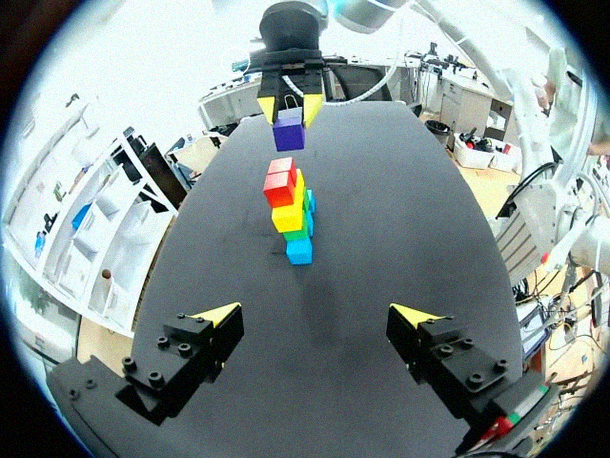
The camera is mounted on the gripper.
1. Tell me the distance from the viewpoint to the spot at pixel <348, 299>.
~25.0 centimeters.
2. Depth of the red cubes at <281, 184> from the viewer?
~21.9 centimeters.
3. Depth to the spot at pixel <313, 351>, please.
~21.5 centimeters.
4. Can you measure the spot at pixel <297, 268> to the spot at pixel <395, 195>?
~21.8 centimeters.
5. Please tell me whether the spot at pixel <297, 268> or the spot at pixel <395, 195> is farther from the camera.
The spot at pixel <395, 195>.
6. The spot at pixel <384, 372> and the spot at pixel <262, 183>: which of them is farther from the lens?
The spot at pixel <262, 183>.
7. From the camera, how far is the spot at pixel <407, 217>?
~31.0 centimeters.
